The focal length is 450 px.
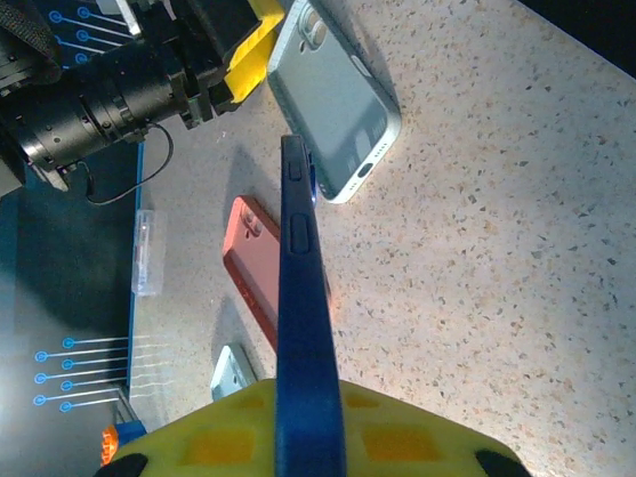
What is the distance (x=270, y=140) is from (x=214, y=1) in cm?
11.4

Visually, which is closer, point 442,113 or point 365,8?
point 442,113

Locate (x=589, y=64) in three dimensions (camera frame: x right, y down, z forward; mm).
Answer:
(104, -67, 173)

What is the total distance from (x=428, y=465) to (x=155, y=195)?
0.640 meters

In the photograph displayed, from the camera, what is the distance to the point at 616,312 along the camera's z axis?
16.3 centimetres

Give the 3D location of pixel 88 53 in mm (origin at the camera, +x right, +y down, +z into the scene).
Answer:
(-374, -303, 710)

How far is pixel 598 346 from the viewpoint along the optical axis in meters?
0.167

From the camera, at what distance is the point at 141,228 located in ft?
2.104

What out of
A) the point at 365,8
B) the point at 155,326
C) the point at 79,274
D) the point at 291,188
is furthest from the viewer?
the point at 79,274

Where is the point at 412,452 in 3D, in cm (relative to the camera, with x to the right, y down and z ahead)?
(1.5, 3.4, 7.2)

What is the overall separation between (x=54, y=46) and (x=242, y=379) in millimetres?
280

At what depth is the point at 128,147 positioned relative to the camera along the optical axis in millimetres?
771

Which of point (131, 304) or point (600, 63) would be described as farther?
point (131, 304)

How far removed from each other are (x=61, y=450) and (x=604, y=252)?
873 millimetres

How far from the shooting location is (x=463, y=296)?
0.215 meters

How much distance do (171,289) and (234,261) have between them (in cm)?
19.6

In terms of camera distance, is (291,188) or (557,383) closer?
(291,188)

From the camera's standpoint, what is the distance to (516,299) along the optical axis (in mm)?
194

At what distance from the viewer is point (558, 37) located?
182 mm

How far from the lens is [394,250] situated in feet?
0.831

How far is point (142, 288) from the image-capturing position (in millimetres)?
635

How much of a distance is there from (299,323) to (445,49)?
7.89 inches

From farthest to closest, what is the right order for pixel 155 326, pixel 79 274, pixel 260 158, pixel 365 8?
pixel 79 274, pixel 155 326, pixel 260 158, pixel 365 8
